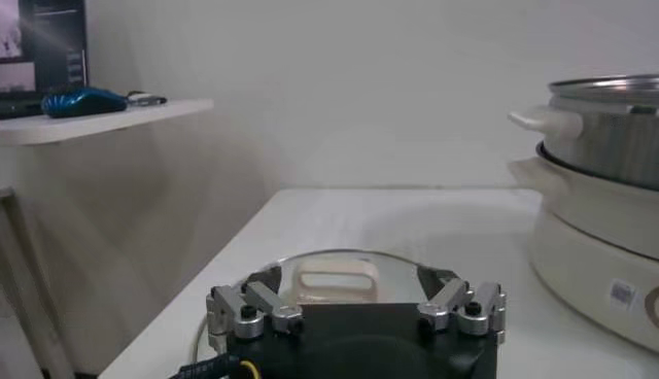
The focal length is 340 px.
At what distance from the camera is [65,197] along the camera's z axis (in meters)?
0.922

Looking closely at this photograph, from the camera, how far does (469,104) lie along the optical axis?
0.655 metres

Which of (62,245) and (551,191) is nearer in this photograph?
(551,191)

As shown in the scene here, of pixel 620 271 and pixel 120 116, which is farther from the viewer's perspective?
pixel 120 116

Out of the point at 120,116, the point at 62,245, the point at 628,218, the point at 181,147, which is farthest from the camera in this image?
the point at 62,245

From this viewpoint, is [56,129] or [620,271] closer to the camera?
[620,271]

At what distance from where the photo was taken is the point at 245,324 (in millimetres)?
151

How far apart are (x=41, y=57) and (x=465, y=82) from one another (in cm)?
85.1

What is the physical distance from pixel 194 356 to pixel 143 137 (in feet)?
2.157

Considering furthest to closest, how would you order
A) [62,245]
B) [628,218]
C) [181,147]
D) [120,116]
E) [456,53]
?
[62,245], [181,147], [456,53], [120,116], [628,218]

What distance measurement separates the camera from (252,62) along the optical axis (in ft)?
2.306

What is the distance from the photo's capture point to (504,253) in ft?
1.507

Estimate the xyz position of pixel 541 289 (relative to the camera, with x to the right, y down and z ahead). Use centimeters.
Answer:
(23.8, 11.1, 38.3)

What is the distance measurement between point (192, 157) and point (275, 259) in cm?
44.8

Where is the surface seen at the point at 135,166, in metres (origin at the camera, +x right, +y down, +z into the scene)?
(-0.496, -0.066, 0.845)

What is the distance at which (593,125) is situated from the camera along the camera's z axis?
286mm

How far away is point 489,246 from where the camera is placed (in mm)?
479

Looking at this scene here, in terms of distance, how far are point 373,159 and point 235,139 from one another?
12.42 inches

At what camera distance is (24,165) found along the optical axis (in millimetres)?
911

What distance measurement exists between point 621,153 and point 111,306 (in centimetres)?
125.7

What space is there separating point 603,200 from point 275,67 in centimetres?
60.3

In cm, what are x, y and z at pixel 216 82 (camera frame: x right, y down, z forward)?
(-25.2, -23.8, 73.3)

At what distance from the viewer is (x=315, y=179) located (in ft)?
2.516
